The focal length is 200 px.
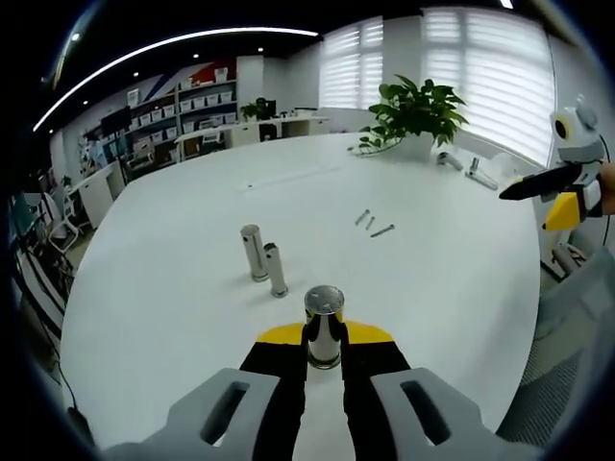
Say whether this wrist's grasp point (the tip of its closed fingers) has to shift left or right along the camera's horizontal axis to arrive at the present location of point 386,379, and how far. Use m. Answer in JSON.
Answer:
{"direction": "right", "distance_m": 0.018}

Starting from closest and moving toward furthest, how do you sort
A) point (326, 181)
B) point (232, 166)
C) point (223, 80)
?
1. point (326, 181)
2. point (232, 166)
3. point (223, 80)

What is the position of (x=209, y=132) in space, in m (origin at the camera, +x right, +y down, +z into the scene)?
(-1.560, -1.438, 2.286)

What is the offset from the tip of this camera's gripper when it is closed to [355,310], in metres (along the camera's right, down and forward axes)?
(0.030, 0.018, 0.079)

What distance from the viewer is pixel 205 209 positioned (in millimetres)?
360

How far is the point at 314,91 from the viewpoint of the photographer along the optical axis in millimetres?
3472

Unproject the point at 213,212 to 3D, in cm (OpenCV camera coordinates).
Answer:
(-20.6, -4.2, 35.1)

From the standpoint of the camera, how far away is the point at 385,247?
0.914 ft

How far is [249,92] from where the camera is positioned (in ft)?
12.018

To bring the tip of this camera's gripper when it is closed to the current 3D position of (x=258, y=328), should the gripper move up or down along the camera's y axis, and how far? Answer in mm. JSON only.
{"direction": "down", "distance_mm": 31}

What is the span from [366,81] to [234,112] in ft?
9.692

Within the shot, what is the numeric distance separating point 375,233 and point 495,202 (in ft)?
1.626

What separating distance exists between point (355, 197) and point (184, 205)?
37.9 centimetres

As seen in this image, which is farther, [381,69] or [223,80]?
[223,80]

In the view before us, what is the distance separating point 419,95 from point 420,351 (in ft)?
2.831

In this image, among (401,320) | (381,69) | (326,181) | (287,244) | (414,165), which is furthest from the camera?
(381,69)

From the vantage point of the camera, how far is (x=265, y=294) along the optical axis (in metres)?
0.209

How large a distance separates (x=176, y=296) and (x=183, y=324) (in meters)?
0.044

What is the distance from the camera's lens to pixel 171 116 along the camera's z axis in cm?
289.0

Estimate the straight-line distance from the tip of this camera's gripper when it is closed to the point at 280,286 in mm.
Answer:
96

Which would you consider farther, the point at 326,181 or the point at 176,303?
the point at 326,181

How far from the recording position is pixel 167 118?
286.6cm

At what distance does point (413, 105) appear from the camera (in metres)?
0.593

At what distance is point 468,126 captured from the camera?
62.02 inches

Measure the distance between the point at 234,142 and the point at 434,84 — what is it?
2.659m

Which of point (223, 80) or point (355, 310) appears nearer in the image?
point (355, 310)

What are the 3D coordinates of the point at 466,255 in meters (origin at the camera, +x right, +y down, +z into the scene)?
(0.228, 0.033, 0.261)
